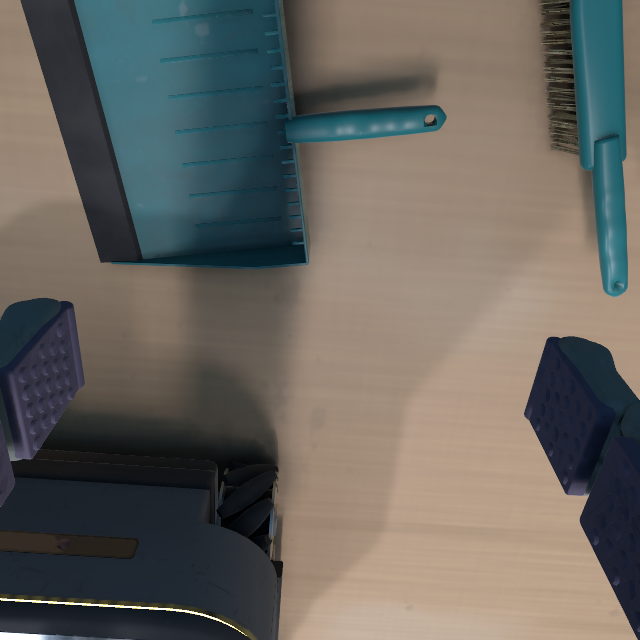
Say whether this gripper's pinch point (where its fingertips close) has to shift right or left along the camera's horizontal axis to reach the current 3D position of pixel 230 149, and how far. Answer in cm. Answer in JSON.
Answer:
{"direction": "left", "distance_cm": 8.0}

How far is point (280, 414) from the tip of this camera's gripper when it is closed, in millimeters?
575

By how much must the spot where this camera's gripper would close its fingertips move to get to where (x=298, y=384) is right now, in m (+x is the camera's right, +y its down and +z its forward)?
(-0.022, 0.065, 0.542)

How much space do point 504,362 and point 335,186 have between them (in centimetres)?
27.6

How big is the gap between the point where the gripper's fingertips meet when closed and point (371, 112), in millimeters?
386

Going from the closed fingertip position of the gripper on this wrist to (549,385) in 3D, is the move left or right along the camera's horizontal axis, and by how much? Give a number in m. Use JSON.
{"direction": "right", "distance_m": 0.054}

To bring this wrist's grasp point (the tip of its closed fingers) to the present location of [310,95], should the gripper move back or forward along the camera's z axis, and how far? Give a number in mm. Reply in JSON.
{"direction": "forward", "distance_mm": 387}

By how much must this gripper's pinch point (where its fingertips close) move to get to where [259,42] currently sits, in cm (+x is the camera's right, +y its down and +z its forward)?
(-4.9, -24.4, 36.3)

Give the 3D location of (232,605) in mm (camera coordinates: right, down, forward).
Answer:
(-80, 262, 546)

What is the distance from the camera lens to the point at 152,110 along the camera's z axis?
531 millimetres

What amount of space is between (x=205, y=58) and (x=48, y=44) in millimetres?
134

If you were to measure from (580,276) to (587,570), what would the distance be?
18.38 inches

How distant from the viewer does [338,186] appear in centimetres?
56.7

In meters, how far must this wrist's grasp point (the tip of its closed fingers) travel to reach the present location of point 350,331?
0.51

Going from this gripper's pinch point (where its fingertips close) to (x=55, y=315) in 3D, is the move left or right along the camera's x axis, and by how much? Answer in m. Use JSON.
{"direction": "left", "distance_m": 0.054}

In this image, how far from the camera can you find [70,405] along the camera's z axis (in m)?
0.70

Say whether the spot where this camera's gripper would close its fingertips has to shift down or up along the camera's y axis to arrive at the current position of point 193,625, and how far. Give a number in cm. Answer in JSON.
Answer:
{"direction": "down", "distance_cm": 25.5}

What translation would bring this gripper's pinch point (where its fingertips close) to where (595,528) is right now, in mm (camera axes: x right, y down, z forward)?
(53, 30, -30)

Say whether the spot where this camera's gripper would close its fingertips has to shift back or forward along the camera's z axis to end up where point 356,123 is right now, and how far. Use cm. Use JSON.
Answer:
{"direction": "forward", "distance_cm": 34.4}

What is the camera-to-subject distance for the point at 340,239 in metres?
0.59
